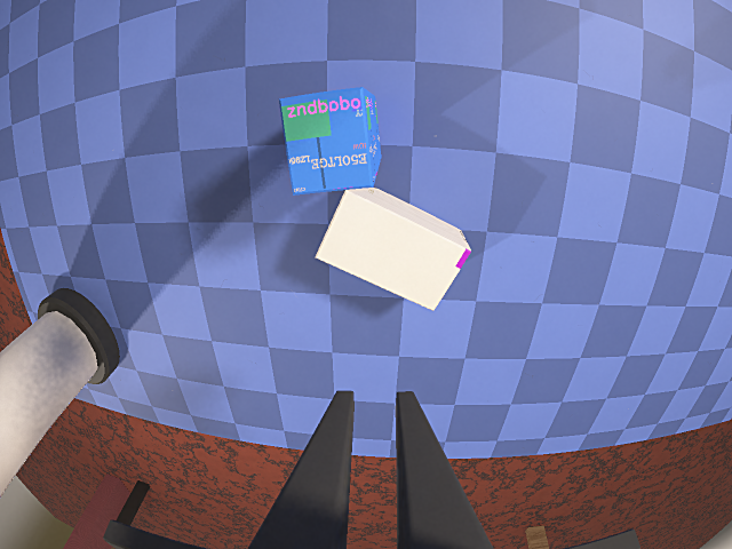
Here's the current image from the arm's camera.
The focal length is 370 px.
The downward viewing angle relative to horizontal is 64°.
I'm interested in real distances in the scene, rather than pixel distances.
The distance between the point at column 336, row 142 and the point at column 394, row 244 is 69 mm.
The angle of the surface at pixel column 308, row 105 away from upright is 90°.
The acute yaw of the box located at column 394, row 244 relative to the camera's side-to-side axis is 25°.
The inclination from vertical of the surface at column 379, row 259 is 90°.
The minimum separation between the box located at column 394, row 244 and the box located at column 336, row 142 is 9 mm.
